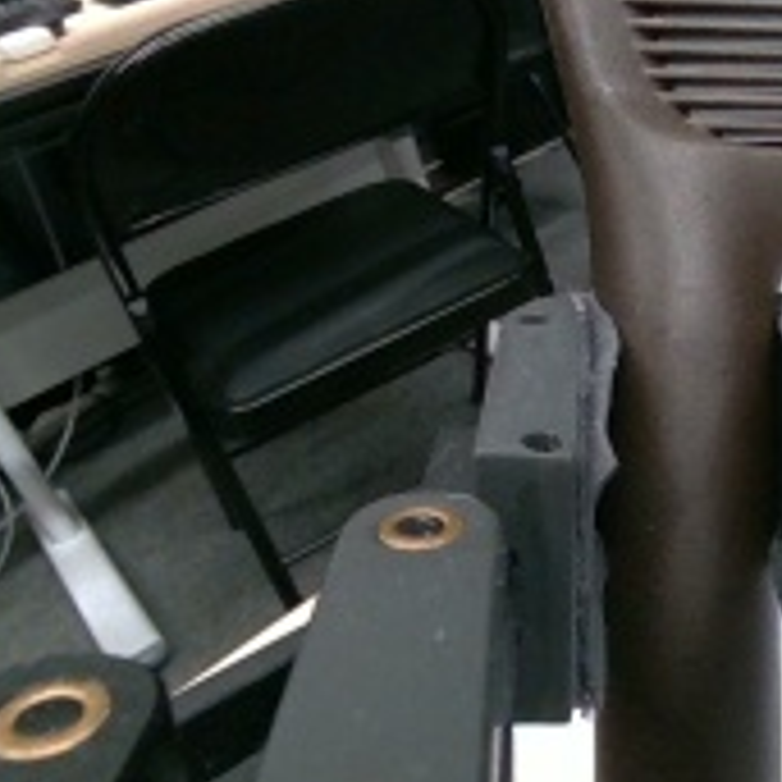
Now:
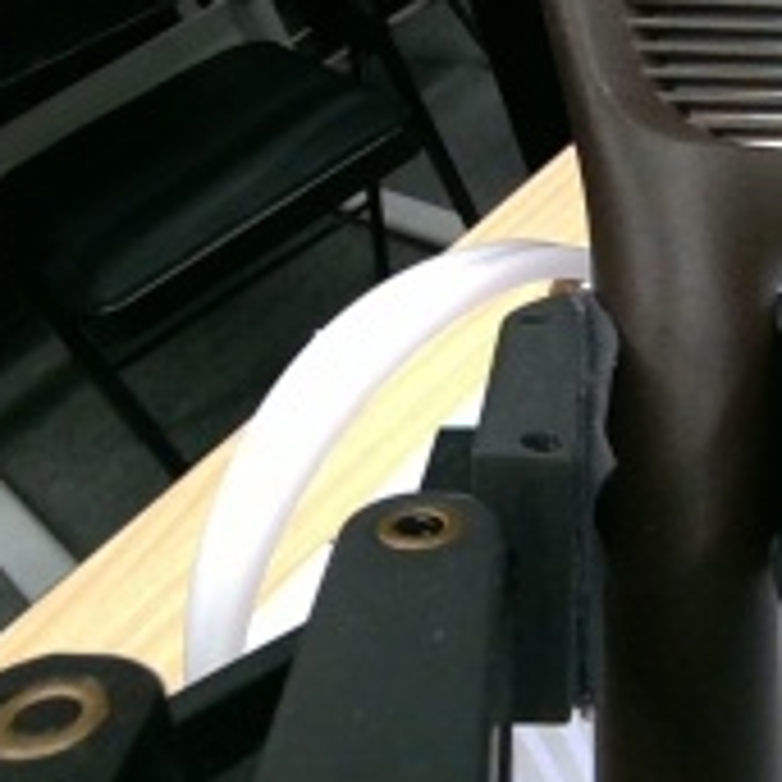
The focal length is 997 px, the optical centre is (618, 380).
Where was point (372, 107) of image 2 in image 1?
[498, 254]
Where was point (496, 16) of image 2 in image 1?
hidden
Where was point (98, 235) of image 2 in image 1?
[239, 340]
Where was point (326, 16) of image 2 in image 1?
[458, 153]
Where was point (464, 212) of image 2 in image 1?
hidden
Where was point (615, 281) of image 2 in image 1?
on the gripper
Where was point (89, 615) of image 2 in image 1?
hidden
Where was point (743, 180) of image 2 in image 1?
moved
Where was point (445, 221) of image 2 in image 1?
hidden
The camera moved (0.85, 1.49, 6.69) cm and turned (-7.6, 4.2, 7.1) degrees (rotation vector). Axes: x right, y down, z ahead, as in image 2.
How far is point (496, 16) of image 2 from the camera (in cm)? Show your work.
Match in image 1: hidden, so can't triangulate
Depth by eye ~ 130.9 cm
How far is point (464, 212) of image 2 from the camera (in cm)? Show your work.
Match in image 1: hidden, so can't triangulate
Depth by eye ~ 128.0 cm
